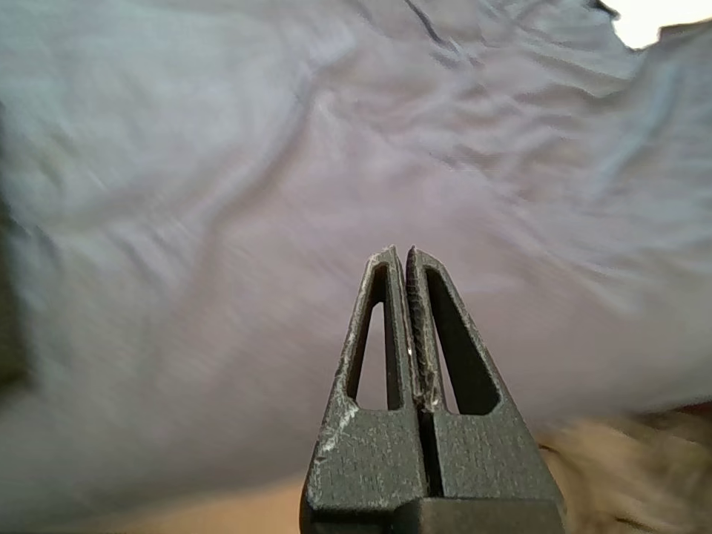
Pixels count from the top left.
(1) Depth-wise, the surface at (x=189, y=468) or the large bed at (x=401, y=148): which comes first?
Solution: The surface at (x=189, y=468) sits closer.
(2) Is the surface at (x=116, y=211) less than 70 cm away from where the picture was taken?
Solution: yes
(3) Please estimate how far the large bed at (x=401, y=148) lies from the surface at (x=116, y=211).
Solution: ~31.0 cm
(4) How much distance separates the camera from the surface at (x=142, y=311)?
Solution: Around 38.8 cm.
